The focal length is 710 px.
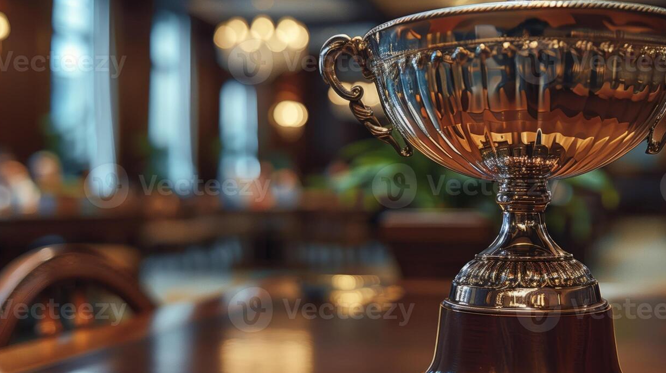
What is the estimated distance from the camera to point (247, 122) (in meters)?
12.8

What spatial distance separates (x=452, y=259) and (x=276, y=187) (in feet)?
20.8

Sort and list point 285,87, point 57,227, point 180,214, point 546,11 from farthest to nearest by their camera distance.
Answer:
point 285,87 → point 180,214 → point 57,227 → point 546,11

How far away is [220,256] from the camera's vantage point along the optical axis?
354 inches

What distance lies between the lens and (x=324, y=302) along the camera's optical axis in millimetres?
1179

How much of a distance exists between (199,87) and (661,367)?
10771mm

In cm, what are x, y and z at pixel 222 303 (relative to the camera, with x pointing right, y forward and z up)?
(-17, 113, -19)

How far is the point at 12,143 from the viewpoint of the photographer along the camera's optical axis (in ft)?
24.9

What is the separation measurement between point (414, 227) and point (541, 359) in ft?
7.53

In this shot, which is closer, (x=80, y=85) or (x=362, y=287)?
(x=362, y=287)

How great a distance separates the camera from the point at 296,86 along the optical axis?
13.8 metres

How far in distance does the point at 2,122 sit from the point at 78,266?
23.7 ft

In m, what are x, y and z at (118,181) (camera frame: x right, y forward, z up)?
(-2.63, 8.88, 0.06)

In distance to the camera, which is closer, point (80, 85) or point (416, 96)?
point (416, 96)

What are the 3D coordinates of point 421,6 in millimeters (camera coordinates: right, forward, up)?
(1359, 10949, 2759)

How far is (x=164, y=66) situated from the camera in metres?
10.4

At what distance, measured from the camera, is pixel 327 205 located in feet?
22.2

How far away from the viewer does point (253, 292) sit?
1219 millimetres

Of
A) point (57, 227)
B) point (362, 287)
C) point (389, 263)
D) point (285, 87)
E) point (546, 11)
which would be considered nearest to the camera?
point (546, 11)

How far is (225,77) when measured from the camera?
38.8 ft

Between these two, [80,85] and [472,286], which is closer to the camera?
[472,286]

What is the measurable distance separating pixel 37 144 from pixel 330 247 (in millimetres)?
3333

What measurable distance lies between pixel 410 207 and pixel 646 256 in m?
5.15
